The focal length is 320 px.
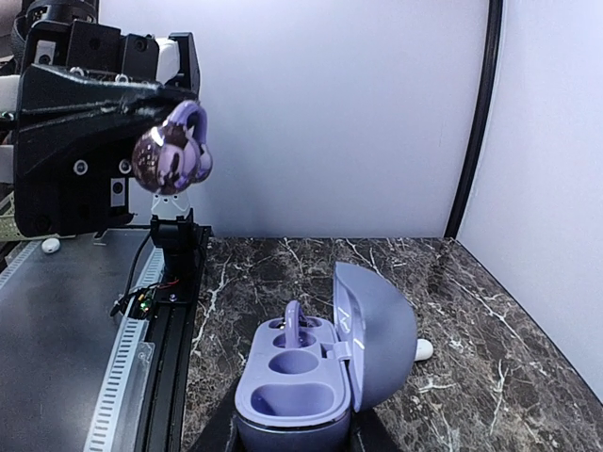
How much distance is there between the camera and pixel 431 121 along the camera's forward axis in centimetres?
78.4

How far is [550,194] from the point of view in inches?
21.95

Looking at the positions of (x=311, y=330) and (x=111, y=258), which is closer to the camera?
(x=311, y=330)

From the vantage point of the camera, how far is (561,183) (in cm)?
52.7

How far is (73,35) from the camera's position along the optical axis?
106 mm

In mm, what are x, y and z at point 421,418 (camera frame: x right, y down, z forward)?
(182, 271, 377)

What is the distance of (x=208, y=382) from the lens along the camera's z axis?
415 mm

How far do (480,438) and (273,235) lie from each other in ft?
2.225

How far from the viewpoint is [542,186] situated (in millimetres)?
581

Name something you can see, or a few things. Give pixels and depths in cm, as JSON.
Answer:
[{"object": "case", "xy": [283, 399], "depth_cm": 7.0}]

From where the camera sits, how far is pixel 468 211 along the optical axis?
87.2cm

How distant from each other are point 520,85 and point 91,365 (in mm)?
1075

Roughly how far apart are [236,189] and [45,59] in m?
0.692

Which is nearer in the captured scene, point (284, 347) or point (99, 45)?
point (284, 347)

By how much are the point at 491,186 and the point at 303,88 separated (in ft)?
1.853

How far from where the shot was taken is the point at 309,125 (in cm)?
74.7

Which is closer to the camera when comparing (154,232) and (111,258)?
(154,232)

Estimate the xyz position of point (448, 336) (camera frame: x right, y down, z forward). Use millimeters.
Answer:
(290, 204, 529)
